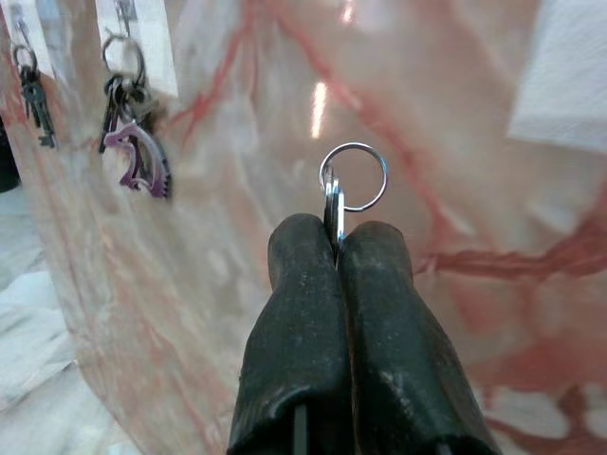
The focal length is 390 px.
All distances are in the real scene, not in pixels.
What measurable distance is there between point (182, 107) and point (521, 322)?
7.88 inches

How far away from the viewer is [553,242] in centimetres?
11.8

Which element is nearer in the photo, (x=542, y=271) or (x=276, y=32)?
(x=542, y=271)

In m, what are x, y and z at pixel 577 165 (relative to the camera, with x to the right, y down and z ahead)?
(0.076, -0.018, 0.108)

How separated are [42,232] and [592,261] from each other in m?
0.659

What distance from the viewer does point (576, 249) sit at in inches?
4.53

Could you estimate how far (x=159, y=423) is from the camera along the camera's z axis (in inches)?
19.36

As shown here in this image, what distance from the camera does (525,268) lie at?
127 millimetres

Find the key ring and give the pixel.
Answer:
[354,177]

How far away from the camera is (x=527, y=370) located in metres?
0.139

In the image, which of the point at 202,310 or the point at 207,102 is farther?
the point at 202,310

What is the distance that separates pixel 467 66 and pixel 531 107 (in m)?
0.023

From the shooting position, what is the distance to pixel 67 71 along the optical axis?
31.2 cm

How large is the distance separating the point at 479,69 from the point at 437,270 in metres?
0.072

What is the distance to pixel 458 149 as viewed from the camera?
12.8cm

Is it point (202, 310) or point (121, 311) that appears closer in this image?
point (202, 310)

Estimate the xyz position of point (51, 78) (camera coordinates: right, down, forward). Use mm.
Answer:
(-227, -133, 340)

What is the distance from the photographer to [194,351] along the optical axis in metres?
0.333
